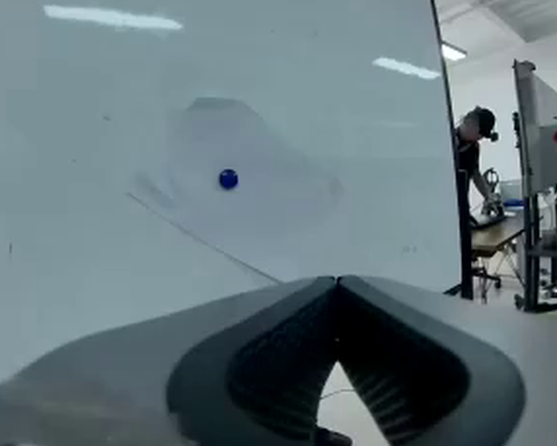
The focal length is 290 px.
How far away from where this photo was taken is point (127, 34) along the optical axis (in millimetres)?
365

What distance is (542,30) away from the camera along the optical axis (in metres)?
1.850

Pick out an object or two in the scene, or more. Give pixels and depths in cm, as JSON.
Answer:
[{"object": "paper", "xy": [277, 185], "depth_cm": 49.4}]

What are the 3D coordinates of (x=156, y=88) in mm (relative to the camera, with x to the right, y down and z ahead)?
(-189, -189, 398)

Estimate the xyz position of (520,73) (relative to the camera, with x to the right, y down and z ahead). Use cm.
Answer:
(118.6, -65.0, 100.8)

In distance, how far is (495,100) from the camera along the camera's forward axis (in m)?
2.545

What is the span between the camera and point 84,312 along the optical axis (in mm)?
405

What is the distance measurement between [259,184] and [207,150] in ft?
0.328

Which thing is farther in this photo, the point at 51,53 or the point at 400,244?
the point at 400,244

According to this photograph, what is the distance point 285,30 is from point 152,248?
43.3 cm

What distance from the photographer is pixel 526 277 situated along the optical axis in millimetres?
1444

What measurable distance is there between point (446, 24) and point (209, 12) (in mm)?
2820

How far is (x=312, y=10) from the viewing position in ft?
1.554

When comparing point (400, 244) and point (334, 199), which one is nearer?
point (334, 199)

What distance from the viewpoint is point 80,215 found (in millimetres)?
387

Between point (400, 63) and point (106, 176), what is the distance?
0.642 metres

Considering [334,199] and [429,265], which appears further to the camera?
[429,265]

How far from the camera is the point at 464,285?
737 millimetres
